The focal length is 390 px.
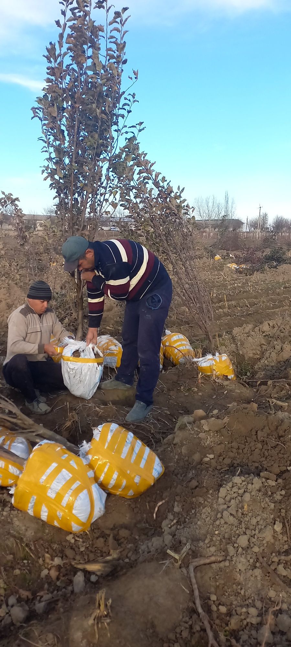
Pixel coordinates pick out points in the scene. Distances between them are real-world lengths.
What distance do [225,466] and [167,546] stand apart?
2.30ft

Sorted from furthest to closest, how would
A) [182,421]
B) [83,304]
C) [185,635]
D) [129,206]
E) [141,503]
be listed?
[83,304], [129,206], [182,421], [141,503], [185,635]

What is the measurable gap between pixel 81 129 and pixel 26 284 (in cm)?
514

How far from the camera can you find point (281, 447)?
255cm

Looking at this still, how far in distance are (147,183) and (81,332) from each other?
1.95 metres

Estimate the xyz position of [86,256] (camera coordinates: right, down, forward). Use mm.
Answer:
(-454, -516, 3002)

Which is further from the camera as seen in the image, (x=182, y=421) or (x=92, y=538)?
(x=182, y=421)

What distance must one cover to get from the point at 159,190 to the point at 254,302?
16.0 ft

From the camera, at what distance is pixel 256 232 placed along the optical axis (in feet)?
128

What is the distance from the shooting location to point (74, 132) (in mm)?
4082

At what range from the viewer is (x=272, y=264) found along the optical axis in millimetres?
17094

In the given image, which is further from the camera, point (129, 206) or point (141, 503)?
point (129, 206)

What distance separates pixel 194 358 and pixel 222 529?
9.09ft

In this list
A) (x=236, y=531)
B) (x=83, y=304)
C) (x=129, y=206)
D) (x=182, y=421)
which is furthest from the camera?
(x=83, y=304)

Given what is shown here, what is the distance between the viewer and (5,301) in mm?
7090

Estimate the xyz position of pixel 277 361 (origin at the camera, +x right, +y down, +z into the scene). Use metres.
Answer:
(1.71, 0.49, 5.02)

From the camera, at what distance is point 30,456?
2.10 m

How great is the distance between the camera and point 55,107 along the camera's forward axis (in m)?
3.90

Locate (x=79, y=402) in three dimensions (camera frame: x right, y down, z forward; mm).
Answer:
(-590, 708, 3463)

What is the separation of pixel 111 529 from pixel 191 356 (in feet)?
8.82

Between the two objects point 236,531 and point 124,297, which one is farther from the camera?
point 124,297

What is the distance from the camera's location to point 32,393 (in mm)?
3334

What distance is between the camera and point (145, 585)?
5.70 feet
